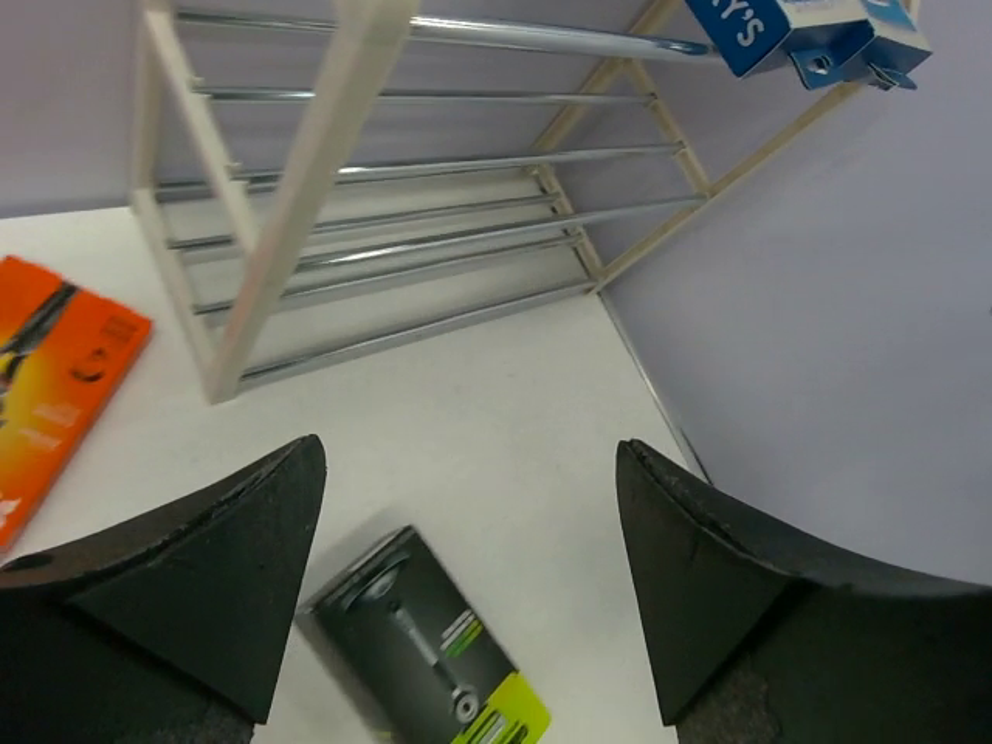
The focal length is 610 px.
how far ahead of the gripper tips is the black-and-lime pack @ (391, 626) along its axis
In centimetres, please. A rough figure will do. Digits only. 5
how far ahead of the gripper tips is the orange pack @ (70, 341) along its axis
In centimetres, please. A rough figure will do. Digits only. 19
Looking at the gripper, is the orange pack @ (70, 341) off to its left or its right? left
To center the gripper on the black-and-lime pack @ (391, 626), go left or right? left
